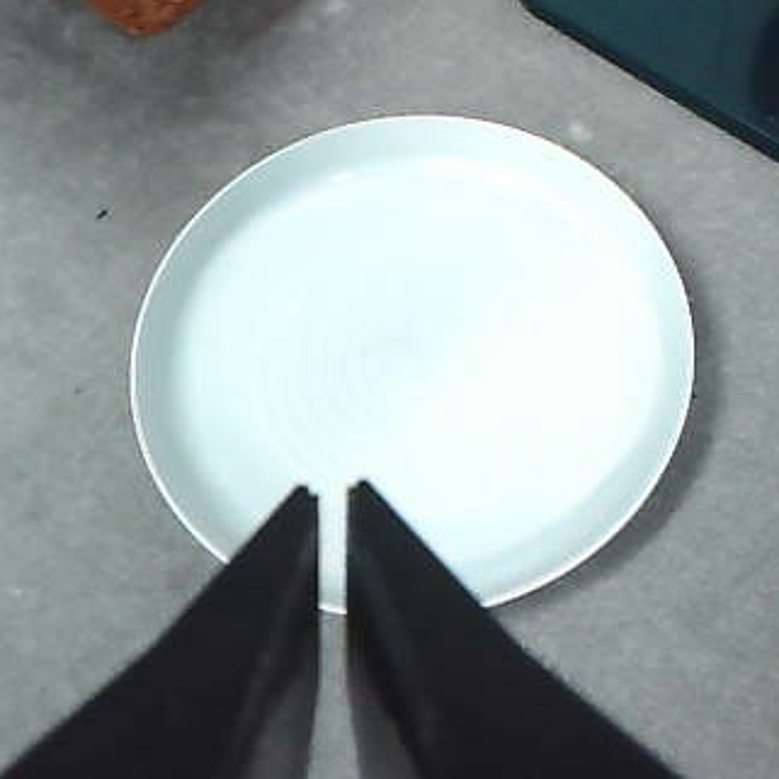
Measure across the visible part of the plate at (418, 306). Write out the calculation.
Physical size ~ 18.4 cm
Edge pixels: (133, 375), (693, 348)
Apparent size = sqrt((693 - 133)**2 + (375 - 348)**2) = 561 px
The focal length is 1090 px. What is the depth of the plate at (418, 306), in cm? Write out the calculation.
Distance = focal length * physical size / apparent size = 1090 * 18.4 / 561 = 35.8 cm
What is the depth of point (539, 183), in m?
0.395
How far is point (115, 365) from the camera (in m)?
0.396
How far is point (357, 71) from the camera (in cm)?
45.1
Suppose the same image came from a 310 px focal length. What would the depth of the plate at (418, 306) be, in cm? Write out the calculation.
Distance = focal length * physical size / apparent size = 310 * 18.4 / 561 = 10.2 cm
